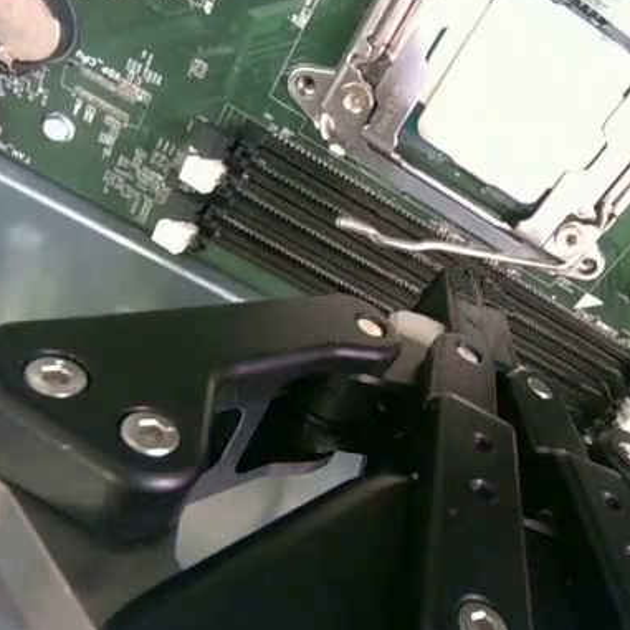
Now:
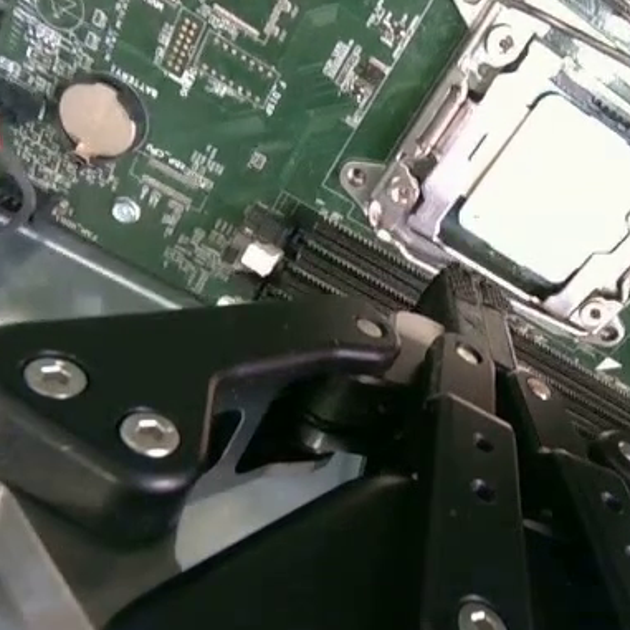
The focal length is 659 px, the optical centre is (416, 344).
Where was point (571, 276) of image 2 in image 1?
[543, 197]
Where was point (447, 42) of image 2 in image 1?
out of view
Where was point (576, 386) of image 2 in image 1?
[553, 325]
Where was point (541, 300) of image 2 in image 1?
[512, 226]
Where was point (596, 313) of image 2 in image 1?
[572, 240]
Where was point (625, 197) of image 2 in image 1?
[601, 103]
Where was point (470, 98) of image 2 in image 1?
out of view
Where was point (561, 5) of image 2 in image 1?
out of view
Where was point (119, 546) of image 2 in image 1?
on the gripper
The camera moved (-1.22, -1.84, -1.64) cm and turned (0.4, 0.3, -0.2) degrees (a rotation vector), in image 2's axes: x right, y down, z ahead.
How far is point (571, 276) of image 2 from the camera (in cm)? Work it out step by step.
Match in image 1: (543, 197)
Lens distortion: small
Corrected for the turn = (543, 197) rotated by (-0.4, -0.3, 0.2) degrees = (540, 202)
Parallax in y = 202 - 276 = -74 px
Pixels from centre = 202 - 344 = -142 px
Depth = (focal length · move down - pixels from centre · move ahead) / parallax = (659 · (-1.84) - (-142) · (-1.64)) / (-74) = (-1212.56 - 232.88) / (-74) = -1445.44 / (-74) = 19.5 cm
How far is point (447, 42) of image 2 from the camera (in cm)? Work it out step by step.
Match in image 1: out of view, so can't triangulate
Depth ≈ 16.4 cm
